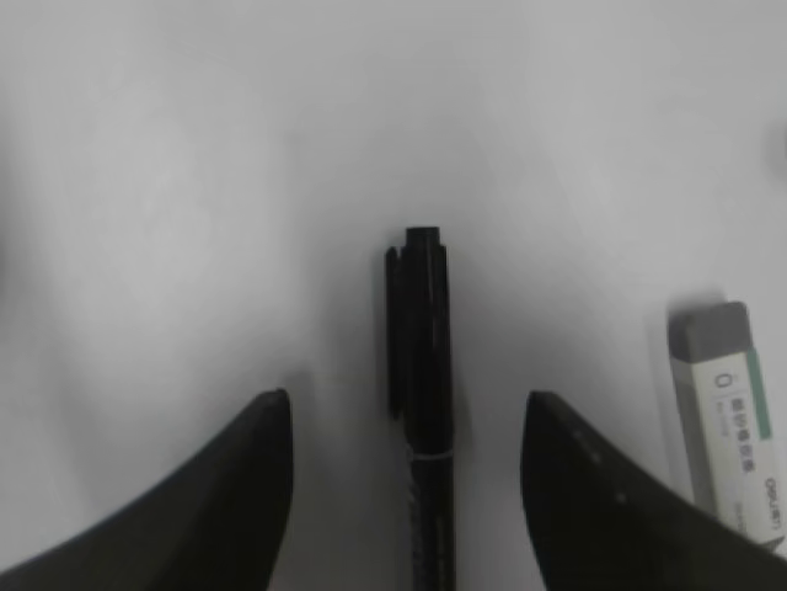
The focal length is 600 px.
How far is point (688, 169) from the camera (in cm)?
14.2
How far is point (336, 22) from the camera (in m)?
0.132
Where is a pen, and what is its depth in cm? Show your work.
Location: (416, 271)
Edges: (391, 410), (452, 408)
Size in pixels = √((452 - 391)² + (410 - 408)²) = 61 px
Real size ≈ 1.4 cm
Depth = focal length × real size / size in pixels = 600 × 1.4 / 61 = 13.8 cm
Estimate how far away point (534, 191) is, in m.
0.139
